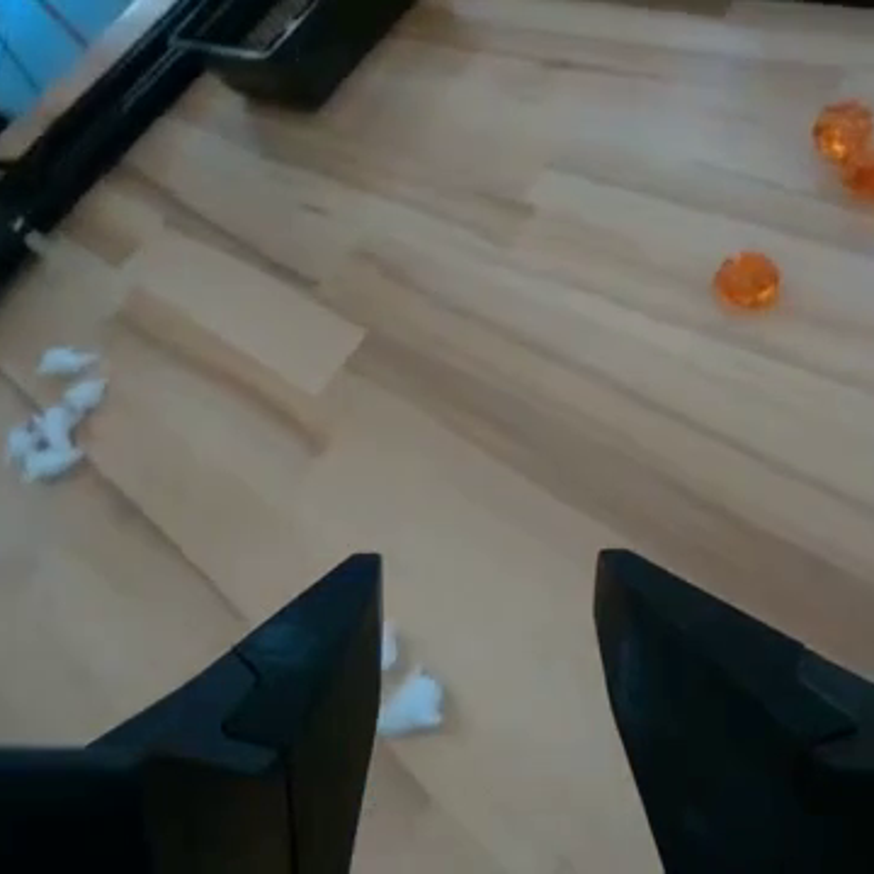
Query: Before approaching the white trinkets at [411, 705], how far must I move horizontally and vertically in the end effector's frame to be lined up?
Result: Left by 0.6 in, down by 4.9 in.
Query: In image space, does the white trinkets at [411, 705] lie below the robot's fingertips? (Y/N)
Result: Y.
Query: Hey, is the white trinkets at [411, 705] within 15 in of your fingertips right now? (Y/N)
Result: Y.
